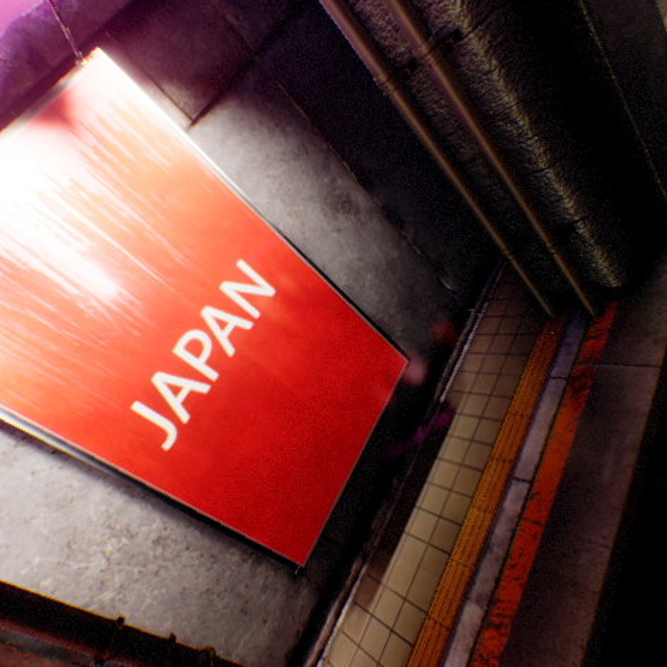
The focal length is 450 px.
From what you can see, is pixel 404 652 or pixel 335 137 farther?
pixel 335 137

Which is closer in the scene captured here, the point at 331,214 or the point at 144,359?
the point at 144,359

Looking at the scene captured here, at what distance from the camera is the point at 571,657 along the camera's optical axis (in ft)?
12.8

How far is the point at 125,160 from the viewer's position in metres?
3.72

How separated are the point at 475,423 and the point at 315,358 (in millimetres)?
2592

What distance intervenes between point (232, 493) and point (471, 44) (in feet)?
15.4

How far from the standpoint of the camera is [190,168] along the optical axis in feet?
13.3

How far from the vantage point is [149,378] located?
3.83m

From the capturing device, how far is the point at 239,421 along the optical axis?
14.1 feet

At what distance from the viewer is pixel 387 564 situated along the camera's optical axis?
564cm

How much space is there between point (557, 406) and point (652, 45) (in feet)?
13.6

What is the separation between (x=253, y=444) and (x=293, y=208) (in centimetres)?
282

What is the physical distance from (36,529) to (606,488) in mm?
5335

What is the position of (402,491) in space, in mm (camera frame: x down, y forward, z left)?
(2141, 6188, -932)

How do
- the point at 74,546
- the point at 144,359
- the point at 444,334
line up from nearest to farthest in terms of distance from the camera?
1. the point at 144,359
2. the point at 74,546
3. the point at 444,334

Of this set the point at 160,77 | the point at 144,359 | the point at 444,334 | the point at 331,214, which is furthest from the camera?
the point at 444,334

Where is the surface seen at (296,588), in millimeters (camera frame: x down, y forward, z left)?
(3062, 5454, 452)

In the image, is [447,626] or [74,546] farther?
[447,626]

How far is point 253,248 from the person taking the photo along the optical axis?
4406 mm

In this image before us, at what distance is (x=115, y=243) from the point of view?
3677mm

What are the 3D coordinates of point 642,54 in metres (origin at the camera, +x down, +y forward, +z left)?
(-2.99, 4.86, -3.30)

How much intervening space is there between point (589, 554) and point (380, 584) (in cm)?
243

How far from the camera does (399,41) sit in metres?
4.43
